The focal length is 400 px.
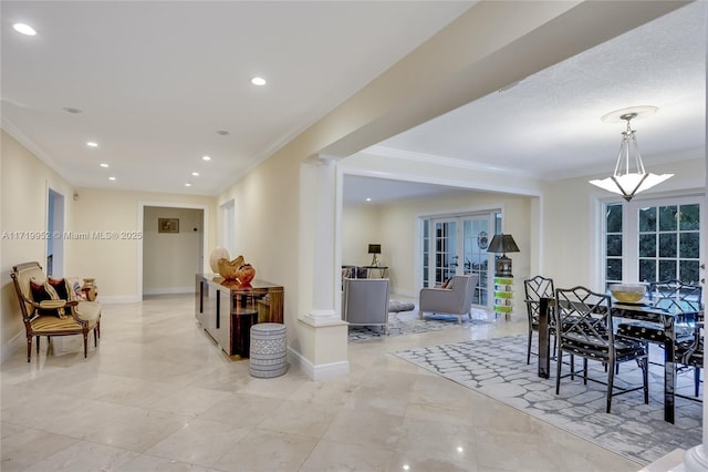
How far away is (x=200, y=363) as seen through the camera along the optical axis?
4195 millimetres

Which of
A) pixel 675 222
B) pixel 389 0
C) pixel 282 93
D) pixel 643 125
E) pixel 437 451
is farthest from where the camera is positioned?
pixel 675 222

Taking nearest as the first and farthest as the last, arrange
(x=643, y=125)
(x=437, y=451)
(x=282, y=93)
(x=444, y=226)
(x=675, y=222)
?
(x=437, y=451), (x=282, y=93), (x=643, y=125), (x=675, y=222), (x=444, y=226)

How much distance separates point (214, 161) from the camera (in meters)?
5.68

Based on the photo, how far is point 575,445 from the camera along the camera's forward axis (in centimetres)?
253

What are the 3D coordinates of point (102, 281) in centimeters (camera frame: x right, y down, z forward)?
(-524, 96, 823)

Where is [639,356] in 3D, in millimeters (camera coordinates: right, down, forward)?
(2307, 968, 3188)

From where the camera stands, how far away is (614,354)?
3.04m

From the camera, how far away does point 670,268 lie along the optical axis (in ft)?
17.3

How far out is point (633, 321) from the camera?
4008 mm

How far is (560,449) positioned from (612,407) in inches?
40.4

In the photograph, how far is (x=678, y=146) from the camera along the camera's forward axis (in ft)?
15.9

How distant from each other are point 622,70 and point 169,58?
3138 millimetres

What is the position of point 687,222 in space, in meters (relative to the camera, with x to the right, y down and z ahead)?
(4.36, -0.18, 5.16)

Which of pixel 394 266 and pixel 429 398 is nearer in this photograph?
pixel 429 398

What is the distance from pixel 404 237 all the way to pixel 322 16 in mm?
8380

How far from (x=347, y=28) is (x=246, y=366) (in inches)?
131

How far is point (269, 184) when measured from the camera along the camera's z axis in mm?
5035

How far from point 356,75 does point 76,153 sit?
4517 mm

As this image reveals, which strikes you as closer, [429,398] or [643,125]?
[429,398]

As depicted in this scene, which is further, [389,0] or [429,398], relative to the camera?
[429,398]

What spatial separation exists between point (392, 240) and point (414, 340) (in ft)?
18.1

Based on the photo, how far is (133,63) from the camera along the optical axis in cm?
266
